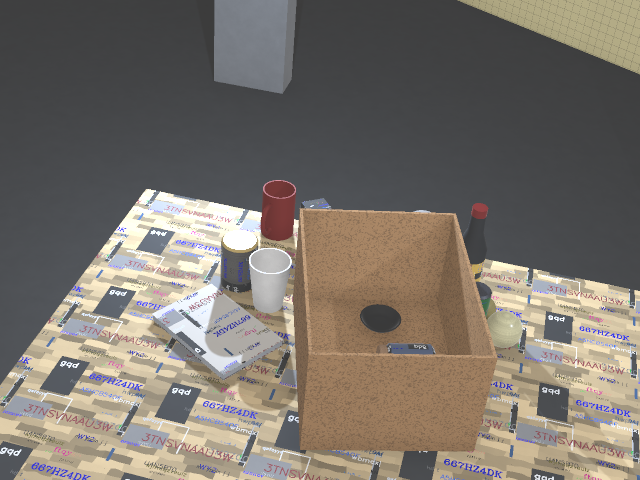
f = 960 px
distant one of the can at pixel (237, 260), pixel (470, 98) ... pixel (470, 98)
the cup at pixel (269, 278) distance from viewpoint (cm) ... 183
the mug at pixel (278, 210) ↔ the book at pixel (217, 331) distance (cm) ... 34
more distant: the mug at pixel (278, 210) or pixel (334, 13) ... pixel (334, 13)
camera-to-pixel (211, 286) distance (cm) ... 193
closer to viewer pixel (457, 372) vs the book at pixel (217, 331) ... pixel (457, 372)
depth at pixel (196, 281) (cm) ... 196
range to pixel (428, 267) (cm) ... 191
